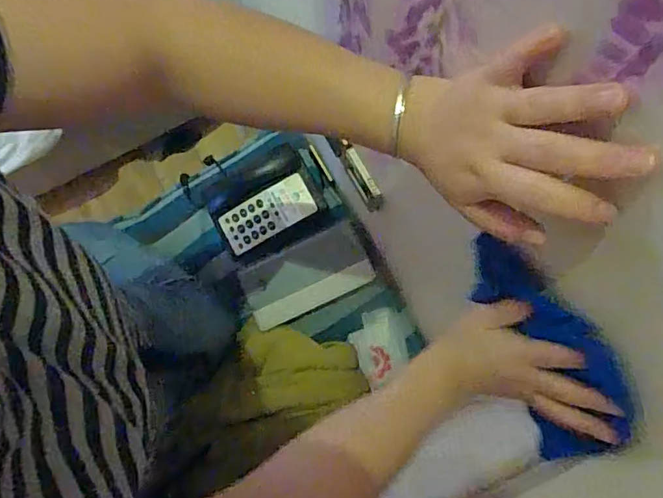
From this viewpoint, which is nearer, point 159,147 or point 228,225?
point 228,225

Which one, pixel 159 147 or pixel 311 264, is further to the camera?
pixel 159 147

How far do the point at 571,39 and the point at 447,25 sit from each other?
4.67 inches

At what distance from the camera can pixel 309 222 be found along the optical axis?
3.204ft

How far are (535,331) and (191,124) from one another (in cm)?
121.4

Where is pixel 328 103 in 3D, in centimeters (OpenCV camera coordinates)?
(-0.2, -10.5, 37.1)

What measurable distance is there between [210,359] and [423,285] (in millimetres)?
403

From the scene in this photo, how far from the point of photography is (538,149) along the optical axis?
27.5 cm

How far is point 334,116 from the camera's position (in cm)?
37.4

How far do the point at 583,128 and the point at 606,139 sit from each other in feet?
0.04

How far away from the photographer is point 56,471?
25.8 centimetres

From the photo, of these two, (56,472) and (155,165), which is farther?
(155,165)

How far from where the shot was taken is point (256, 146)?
3.364 ft

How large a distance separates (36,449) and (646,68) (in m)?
0.33

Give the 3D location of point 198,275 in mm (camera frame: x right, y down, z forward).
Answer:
(-250, 49, 975)

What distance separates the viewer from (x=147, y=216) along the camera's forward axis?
102.2 centimetres

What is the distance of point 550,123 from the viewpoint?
10.53 inches

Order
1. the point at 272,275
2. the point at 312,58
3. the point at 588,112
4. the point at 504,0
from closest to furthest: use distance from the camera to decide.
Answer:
1. the point at 588,112
2. the point at 504,0
3. the point at 312,58
4. the point at 272,275

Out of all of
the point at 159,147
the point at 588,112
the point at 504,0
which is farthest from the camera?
the point at 159,147

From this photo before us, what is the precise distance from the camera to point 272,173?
0.98 metres

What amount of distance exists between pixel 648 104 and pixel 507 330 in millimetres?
259

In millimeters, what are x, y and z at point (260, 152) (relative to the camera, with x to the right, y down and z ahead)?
(-141, -190, 1013)

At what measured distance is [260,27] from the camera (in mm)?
355
